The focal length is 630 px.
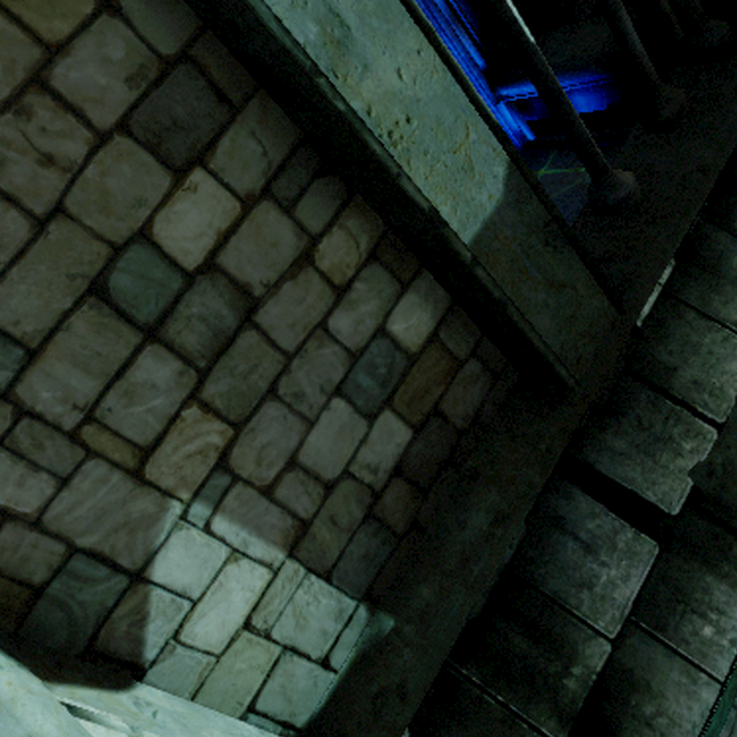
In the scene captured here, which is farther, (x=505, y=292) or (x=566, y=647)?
(x=566, y=647)

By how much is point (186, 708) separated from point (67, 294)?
2.07 m

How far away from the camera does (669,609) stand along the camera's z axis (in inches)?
152

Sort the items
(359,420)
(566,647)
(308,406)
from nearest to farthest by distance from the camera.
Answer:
(308,406), (359,420), (566,647)

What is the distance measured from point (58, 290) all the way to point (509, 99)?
5.92 meters

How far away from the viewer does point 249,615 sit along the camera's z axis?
11.1 feet

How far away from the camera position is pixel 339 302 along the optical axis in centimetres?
329

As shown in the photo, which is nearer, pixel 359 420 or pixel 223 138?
pixel 223 138

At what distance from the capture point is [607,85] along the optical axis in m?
6.19

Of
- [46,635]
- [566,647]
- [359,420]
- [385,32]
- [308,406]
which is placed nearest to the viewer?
[385,32]

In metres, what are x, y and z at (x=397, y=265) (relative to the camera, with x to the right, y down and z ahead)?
(0.15, -0.58, 3.44)

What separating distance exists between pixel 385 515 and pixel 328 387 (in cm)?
90

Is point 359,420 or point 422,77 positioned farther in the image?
point 359,420

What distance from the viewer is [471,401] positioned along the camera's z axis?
400cm

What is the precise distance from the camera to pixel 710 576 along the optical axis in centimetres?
391

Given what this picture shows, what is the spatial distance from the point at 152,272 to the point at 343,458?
146 cm

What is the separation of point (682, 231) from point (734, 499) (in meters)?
1.69

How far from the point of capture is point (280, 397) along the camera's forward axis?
3.21 metres

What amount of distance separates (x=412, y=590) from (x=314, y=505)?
84 centimetres

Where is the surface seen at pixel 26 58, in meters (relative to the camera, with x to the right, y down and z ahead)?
(-1.31, -1.18, 2.22)

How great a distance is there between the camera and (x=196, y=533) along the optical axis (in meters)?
3.10

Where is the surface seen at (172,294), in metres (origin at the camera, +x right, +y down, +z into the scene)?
(-0.88, -0.34, 2.76)

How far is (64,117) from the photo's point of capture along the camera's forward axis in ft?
7.68
